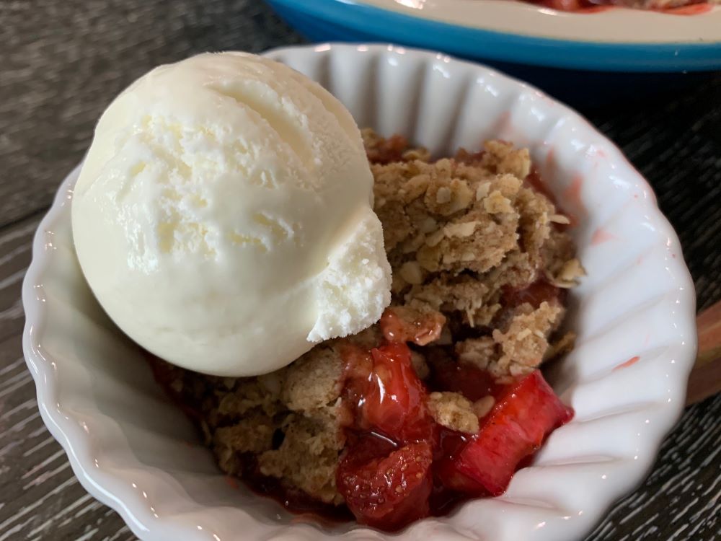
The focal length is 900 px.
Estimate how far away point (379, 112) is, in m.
0.202
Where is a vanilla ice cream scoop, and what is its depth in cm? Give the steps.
Location: (230, 215)
Edges: (139, 78), (312, 345)
Span in pixels = √((312 − 139)² + (345 − 78)²) = 318 px
Actual span ≈ 5.2 cm
Distance = focal length × actual span ÷ span in pixels = 900 × 5.2 ÷ 318 = 14.7 cm
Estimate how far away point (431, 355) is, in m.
0.168
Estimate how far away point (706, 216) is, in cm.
20.9
